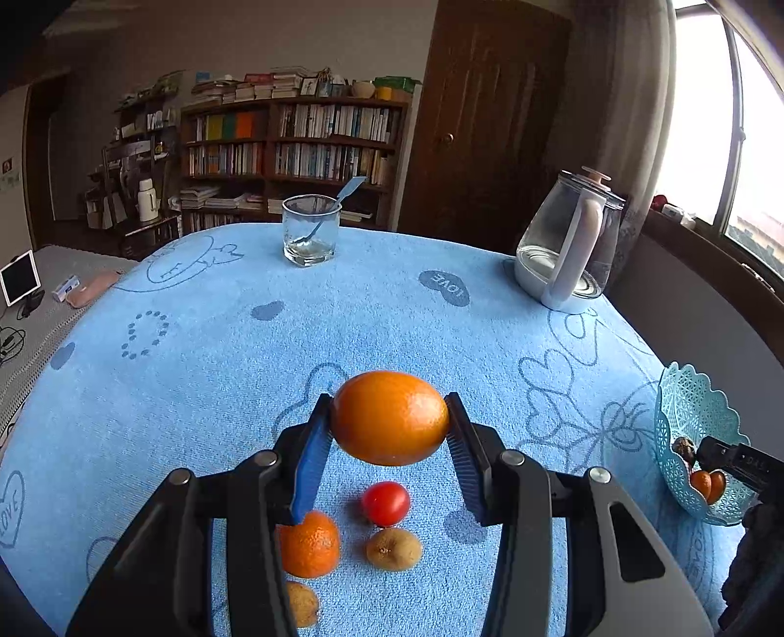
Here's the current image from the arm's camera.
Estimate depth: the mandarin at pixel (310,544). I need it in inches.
4.2 inches.

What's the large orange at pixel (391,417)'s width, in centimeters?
4.2 centimeters.

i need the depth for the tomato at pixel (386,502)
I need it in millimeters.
144 millimeters.

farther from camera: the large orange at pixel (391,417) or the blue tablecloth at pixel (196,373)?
The blue tablecloth.

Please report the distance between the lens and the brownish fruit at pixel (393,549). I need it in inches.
4.8 inches.

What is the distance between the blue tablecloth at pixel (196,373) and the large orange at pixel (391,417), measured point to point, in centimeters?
19.1 centimeters.

